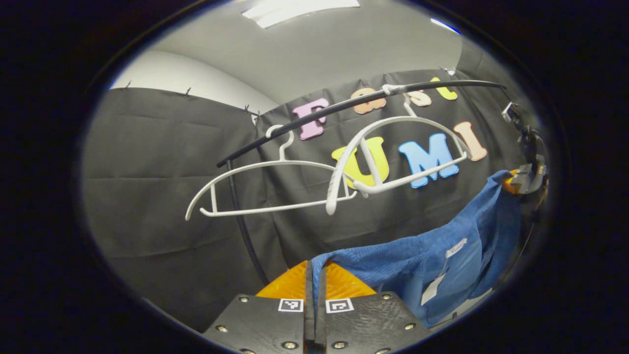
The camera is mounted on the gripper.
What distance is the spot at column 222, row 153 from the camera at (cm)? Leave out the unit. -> 90.2
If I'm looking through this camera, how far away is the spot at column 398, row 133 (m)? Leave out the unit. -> 0.813
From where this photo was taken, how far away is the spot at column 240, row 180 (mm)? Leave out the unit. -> 951
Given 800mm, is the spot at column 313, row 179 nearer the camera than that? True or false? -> false
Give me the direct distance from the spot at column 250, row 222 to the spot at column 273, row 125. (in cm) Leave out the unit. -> 86.3
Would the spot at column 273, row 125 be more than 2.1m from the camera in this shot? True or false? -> false
